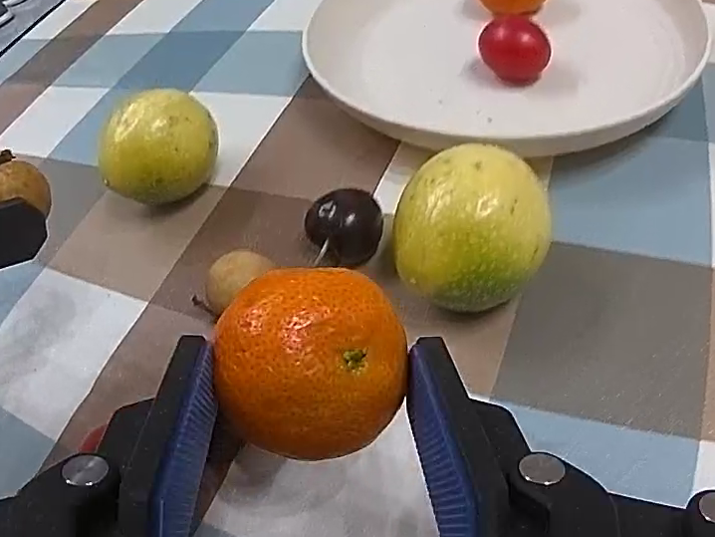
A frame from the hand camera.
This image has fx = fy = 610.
After a horizontal flip of this frame, like a selfie preview, where would the yellow-green round fruit located at (471,229) appear: left or right?
left
Sweeping the yellow-green round fruit located at (471,229) farther from the orange located at (311,346): fingers go on which side of the yellow-green round fruit located at (471,229), right or left, in the camera view?
left
From the camera's view, a person staring at the orange located at (311,346) hears 'look at the red cherry tomato located at (516,45)'. Which way do they turn, right or left?
right
Imagine walking toward the camera from a point far beyond both objects along its line of sight. Which would you reach first, the red cherry tomato located at (516,45) or the yellow-green round fruit located at (471,229)?
the red cherry tomato
With y measured upward from the image's bottom edge, is the y of the orange located at (311,346) greater than the y of the yellow-green round fruit located at (471,229)?
no
Nudging the red cherry tomato located at (516,45) so it sits nearer the image's vertical centre line means moving it which way, left or right?
left
